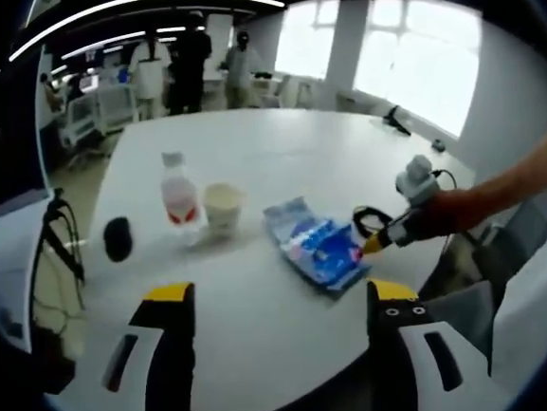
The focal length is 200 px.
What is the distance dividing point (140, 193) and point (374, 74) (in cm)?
316.1

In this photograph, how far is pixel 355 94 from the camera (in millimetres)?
2636

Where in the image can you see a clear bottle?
(178, 197)

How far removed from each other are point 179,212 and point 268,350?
235 millimetres

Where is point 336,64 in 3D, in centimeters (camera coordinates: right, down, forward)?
(105.6, -241.4, 270.7)

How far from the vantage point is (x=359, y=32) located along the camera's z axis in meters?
2.040

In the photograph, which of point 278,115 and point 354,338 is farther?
point 278,115

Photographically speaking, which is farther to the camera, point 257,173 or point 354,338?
point 257,173

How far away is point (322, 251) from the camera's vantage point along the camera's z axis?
343 millimetres

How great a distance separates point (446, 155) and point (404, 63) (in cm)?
155.3

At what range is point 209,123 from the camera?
84.4cm

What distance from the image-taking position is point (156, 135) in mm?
708

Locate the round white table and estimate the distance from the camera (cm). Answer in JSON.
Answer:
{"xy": [284, 140], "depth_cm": 77.2}

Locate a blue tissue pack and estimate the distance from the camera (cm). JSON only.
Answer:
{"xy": [319, 247], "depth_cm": 34.6}

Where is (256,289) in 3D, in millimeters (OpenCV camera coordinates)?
(-27, 131, 294)

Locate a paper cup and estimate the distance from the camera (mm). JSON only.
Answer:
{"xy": [224, 206], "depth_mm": 312}

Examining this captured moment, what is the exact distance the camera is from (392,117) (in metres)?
1.496

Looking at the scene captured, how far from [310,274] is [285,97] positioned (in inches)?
137.95

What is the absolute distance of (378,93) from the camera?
7.544 ft

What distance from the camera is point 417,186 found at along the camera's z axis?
0.267 m

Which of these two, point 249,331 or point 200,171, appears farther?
point 200,171
